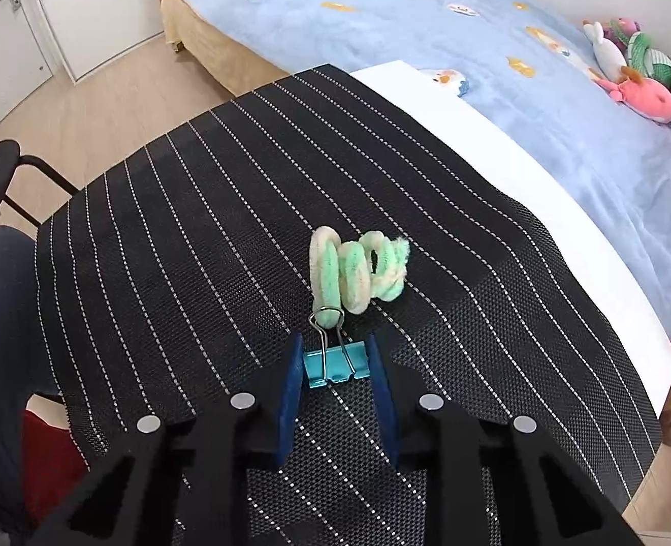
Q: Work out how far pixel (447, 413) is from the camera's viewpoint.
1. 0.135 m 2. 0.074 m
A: 2. 0.074 m
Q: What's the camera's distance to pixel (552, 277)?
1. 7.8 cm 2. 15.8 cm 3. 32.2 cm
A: 2. 15.8 cm
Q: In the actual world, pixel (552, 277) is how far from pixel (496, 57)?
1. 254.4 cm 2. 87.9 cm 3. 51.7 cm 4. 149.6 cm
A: 3. 51.7 cm
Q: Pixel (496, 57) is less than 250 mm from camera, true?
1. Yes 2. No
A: 2. No
